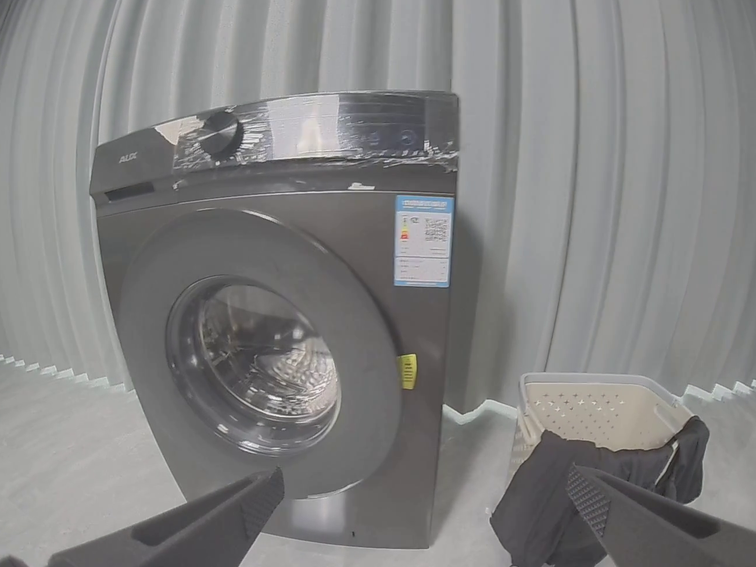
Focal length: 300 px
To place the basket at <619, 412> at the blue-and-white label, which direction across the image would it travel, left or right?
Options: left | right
left
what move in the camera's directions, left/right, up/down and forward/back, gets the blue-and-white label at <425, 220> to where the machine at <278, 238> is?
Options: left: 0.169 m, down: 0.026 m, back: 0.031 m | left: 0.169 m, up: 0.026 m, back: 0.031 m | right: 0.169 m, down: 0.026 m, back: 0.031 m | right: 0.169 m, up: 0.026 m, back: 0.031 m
left: 0.169 m, down: 0.026 m, back: 0.031 m
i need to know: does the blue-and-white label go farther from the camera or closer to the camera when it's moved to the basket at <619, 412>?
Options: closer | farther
farther
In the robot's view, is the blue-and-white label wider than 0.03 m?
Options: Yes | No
Yes
